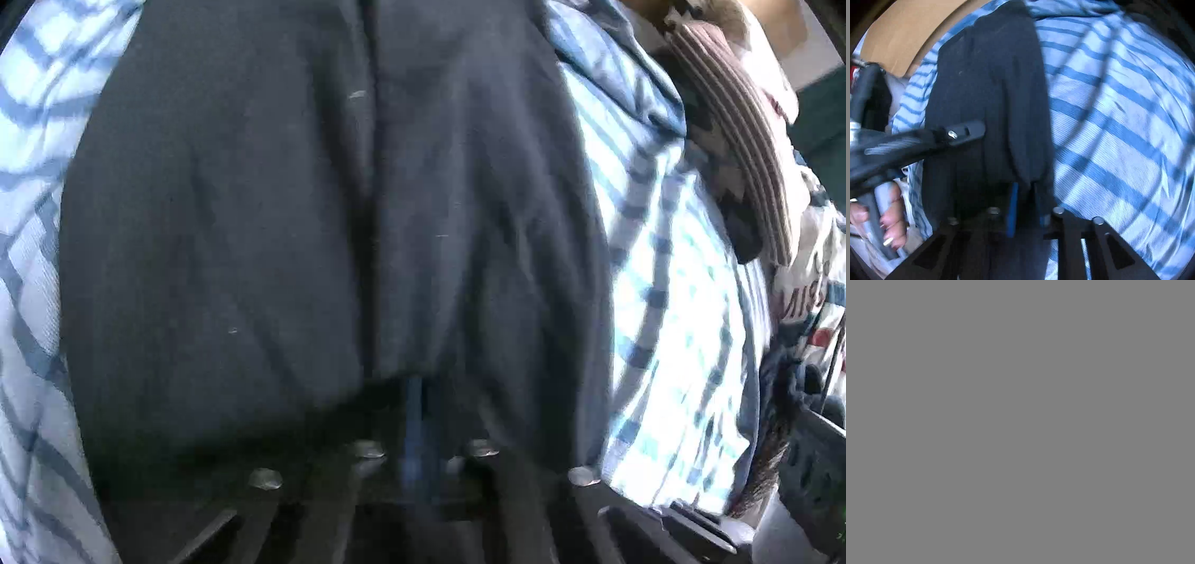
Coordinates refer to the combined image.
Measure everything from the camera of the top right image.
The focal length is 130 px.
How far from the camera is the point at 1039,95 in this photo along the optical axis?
5.20 inches

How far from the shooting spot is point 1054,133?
125mm

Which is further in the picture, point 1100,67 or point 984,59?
point 984,59

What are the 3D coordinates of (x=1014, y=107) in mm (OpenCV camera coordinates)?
(-8, -40, 128)

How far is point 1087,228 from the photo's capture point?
65 mm

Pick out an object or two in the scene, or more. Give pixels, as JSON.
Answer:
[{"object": "blue-striped sheet", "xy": [1119, 120]}]

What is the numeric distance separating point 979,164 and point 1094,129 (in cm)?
11.8

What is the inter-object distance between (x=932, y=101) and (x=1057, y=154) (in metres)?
0.223

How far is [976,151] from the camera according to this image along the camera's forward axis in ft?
0.435

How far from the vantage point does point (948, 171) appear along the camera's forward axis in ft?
0.473

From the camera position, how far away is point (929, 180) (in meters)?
0.157

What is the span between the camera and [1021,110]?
128 mm

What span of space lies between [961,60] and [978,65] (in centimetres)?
5.1

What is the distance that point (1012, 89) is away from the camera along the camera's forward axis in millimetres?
133

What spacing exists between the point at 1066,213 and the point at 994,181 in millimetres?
75

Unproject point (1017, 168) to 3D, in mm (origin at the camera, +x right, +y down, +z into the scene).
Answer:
(-5, 20, 123)
